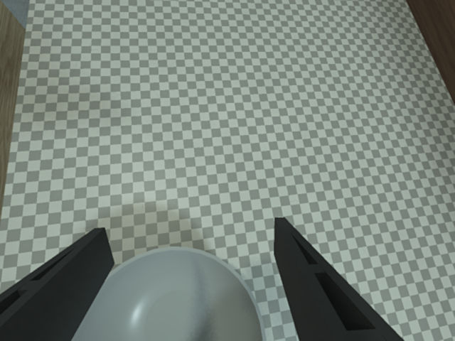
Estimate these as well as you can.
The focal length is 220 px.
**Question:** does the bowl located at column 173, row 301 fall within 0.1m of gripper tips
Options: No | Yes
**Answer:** No

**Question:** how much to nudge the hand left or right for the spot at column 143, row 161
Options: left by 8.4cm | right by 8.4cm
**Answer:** left by 8.4cm

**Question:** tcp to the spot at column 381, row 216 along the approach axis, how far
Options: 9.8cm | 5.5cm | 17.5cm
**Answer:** 17.5cm

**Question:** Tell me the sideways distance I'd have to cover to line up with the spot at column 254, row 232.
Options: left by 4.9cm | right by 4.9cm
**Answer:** right by 4.9cm

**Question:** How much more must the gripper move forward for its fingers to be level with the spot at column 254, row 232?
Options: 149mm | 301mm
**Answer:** 149mm

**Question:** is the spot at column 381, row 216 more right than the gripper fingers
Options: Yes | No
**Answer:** Yes

